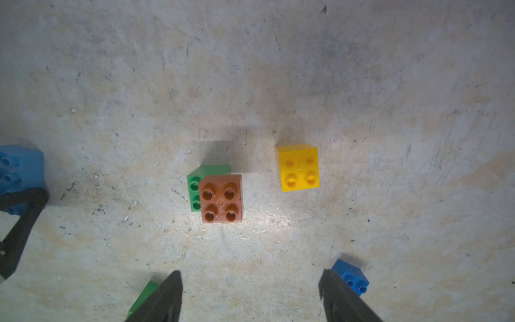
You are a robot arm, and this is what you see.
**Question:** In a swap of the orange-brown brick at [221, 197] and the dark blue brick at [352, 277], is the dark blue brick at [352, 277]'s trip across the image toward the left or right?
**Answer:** left

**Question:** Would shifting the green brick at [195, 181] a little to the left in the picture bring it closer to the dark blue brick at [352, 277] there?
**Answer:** no

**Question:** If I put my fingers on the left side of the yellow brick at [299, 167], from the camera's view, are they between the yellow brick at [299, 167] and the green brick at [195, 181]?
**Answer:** yes

